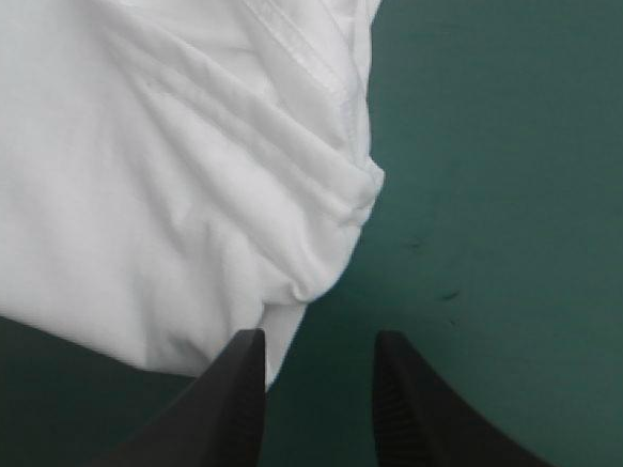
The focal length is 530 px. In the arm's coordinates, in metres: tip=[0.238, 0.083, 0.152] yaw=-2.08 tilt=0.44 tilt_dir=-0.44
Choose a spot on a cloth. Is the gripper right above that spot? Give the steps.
Cloth: pixel (177, 182)
Spot straight below the gripper: (321, 333)
Error right in the image ≈ -0.051 m
Error up in the image ≈ 0.053 m
Image right, in the arm's axes = (cos(yaw), sin(yaw)) = (cos(-2.08), sin(-2.08)) = (-0.487, -0.873)
Image up, in the arm's axes = (-sin(yaw), cos(yaw)) = (0.873, -0.487)
Move = error right * image right + error up * image up = -0.051 * (-0.487, -0.873) + 0.053 * (0.873, -0.487) = (0.071, 0.019) m
Goal = tip + move = (0.238, 0.083) + (0.071, 0.019) = (0.309, 0.102) m
Length of the move = sqrt(0.071^2 + 0.019^2) = 0.073 m
Lined up (within 0.02 m)? 0.073 >= 0.02, so no
